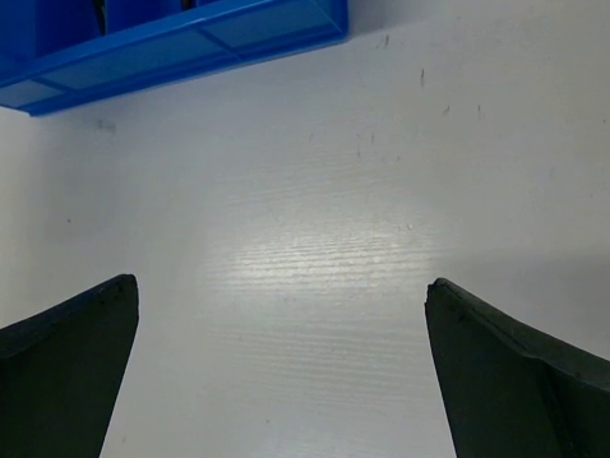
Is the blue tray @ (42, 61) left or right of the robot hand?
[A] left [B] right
A
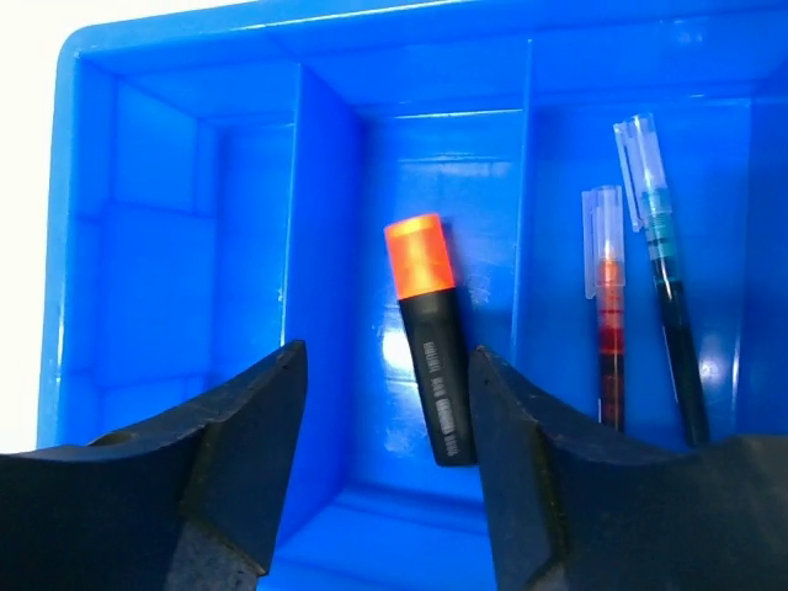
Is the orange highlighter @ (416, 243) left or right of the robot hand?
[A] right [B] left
A
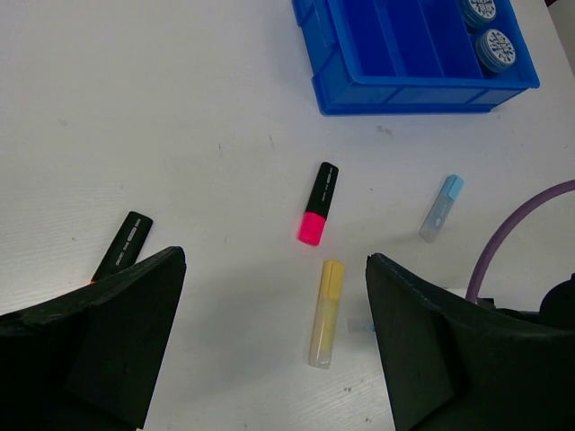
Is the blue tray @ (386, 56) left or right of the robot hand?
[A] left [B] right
B
